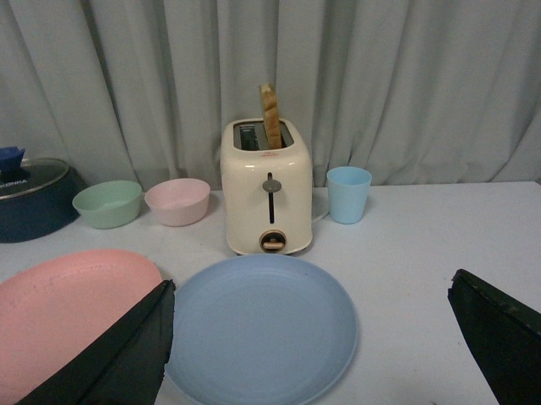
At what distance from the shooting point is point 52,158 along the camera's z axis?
0.666 meters

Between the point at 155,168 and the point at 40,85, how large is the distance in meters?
0.239

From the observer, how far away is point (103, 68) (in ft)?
1.930

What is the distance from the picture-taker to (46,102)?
0.601 meters

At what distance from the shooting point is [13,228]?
0.562 metres

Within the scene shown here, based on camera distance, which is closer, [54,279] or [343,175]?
[54,279]

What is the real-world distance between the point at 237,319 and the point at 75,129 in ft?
1.578

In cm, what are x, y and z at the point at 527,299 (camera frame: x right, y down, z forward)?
(33.7, 12.2, 43.7)

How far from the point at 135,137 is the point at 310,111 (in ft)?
1.110

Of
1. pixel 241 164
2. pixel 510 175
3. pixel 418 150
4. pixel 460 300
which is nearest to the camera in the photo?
pixel 460 300

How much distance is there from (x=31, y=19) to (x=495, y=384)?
696mm

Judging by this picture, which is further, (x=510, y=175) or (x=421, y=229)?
(x=510, y=175)

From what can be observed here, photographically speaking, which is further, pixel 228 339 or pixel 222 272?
pixel 222 272

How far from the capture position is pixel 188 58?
1.830 feet

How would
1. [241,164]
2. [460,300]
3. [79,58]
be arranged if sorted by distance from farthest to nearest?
[79,58] → [241,164] → [460,300]

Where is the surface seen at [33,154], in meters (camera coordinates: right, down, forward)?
(-0.473, -0.103, 0.664)

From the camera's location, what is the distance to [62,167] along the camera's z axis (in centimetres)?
63.7

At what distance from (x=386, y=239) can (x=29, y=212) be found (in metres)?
0.603

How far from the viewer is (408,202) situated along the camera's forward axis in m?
0.666

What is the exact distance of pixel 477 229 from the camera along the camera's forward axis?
0.579 meters

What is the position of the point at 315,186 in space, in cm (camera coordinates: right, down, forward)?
(9.6, -4.4, 72.6)

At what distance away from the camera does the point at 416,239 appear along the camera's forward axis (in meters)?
0.560

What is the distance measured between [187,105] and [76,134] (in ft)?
0.737
